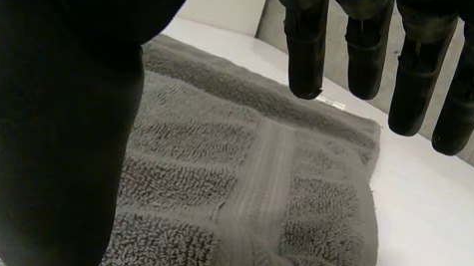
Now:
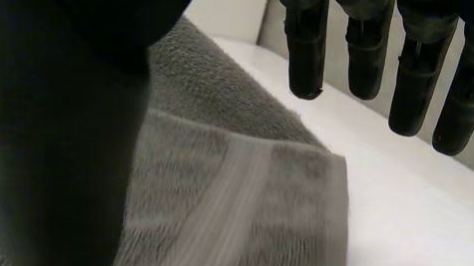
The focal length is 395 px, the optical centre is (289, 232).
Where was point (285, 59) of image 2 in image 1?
[285, 55]
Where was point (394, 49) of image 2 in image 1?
[394, 48]
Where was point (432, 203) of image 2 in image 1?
[432, 182]
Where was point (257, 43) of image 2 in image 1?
[256, 36]
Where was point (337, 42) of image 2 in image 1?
[336, 38]
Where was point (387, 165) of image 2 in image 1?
[390, 149]
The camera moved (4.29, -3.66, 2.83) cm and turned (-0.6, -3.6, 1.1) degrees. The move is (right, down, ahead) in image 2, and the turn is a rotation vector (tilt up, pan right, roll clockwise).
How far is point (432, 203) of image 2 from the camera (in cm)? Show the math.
In image 1: (432, 182)
Lens distortion: small
Without the rotation = (432, 182) rotated by (0.6, 3.6, -1.1) degrees = (460, 173)
Shift in y = 173 - 203 = -30 px
Pixels from centre = 173 - 232 = -59 px
Depth = (focal length * move down - pixels from centre * move ahead) / shift = (395 * (-3.66) - (-59) * 2.83) / (-30) = (-1445.7 - (-166.97)) / (-30) = -1278.73 / (-30) = 42.6 cm
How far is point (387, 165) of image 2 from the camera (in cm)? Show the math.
In image 1: (390, 149)
Lens distortion: small
Without the rotation = (390, 149) rotated by (0.6, 3.6, -1.1) degrees = (415, 141)
Shift in x = 415 - 387 = 28 px
Pixels from centre = 415 - 289 = 126 px
Depth = (focal length * move right - pixels from centre * move ahead) / shift = (395 * 4.29 - 126 * 2.83) / 28 = (1694.55 - 356.58) / 28 = 1337.97 / 28 = 47.8 cm
